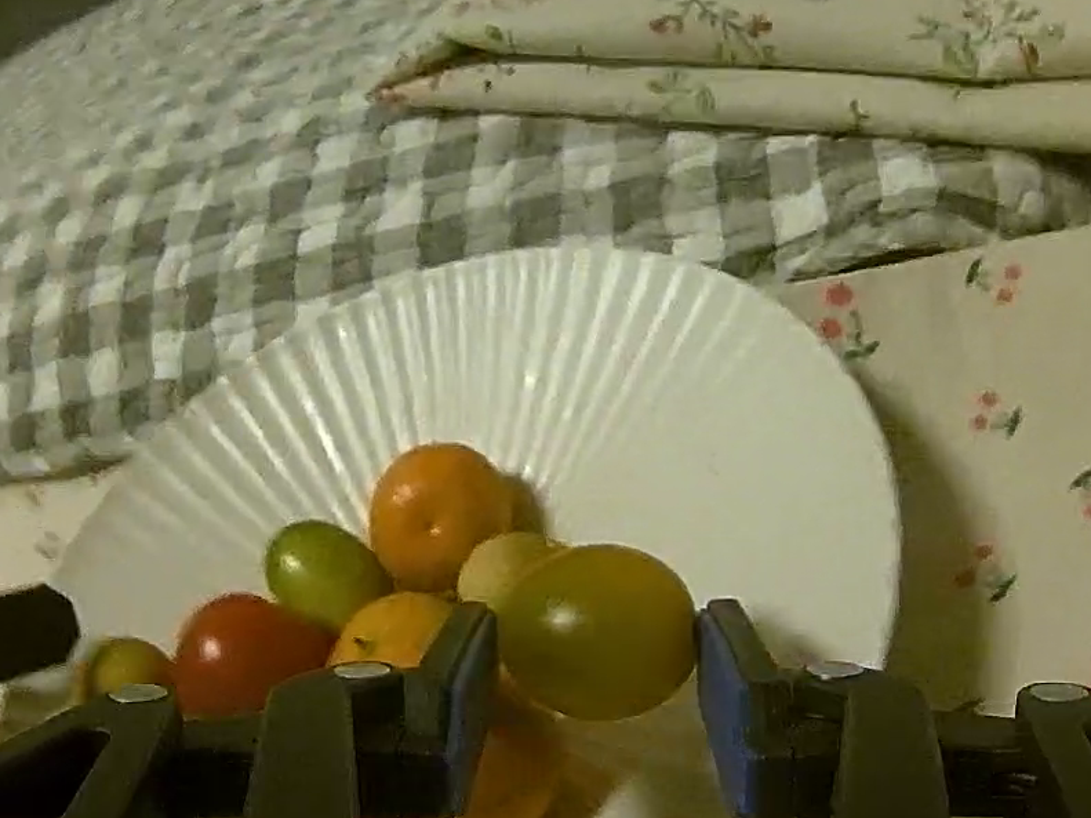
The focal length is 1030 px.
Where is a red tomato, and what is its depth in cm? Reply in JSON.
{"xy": [239, 647], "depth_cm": 20.4}
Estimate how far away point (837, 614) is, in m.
0.169
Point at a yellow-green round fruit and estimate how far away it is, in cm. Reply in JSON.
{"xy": [599, 629], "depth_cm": 13.1}
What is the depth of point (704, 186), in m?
0.282
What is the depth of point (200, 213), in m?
0.350
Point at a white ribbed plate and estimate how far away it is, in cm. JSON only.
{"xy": [668, 411], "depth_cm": 23.4}
